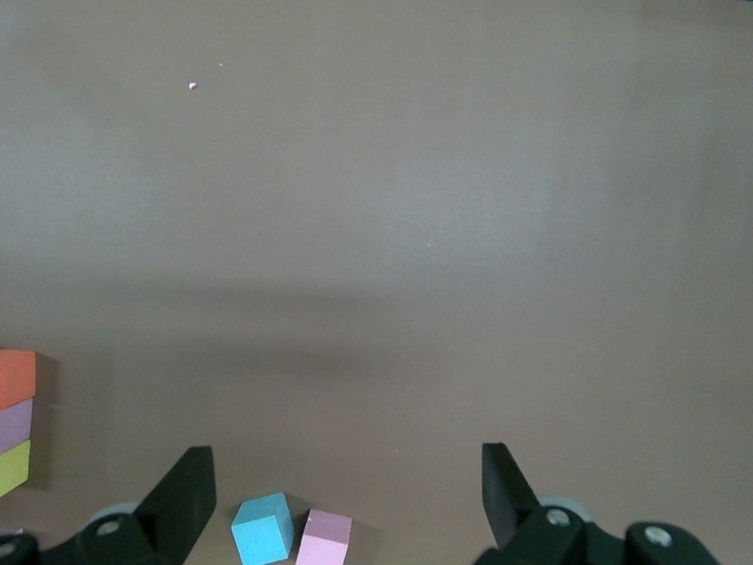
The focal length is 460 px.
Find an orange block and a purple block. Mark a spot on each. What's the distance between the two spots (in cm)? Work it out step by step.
Orange block: at (17, 364), depth ≈ 59.1 cm
Purple block: at (19, 423), depth ≈ 60.7 cm
Gap in the image plane ≈ 8.2 cm
Depth gap = 60.7 - 59.1 = 1.6 cm
Straight-line distance = √(gap in the image plane² + depth gap²) = √(8.2² + 1.6²) = 8.4 cm
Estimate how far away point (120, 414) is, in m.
0.625
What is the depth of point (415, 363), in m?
0.610
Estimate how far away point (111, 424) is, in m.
0.627
